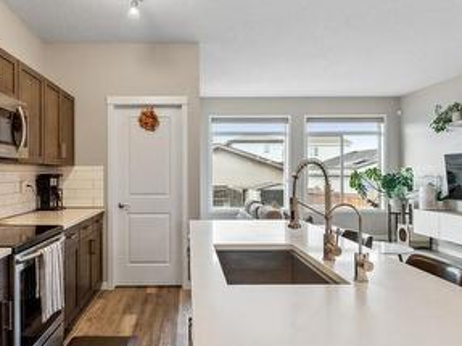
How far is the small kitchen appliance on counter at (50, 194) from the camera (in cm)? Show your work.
Endpoints: (49, 172), (49, 210)
True span ≈ 37.2 cm
Span in pixels = 210 - 172 = 38 px
Focal length ≈ 420 px
Distance = focal length × true span / span in pixels = 420 × 37.2 / 38 = 411.2 cm
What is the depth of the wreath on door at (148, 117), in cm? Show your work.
Endpoints: (148, 106), (148, 131)
True span ≈ 26.6 cm
Span in pixels = 131 - 106 = 25 px
Distance = focal length × true span / span in pixels = 420 × 26.6 / 25 = 446.9 cm
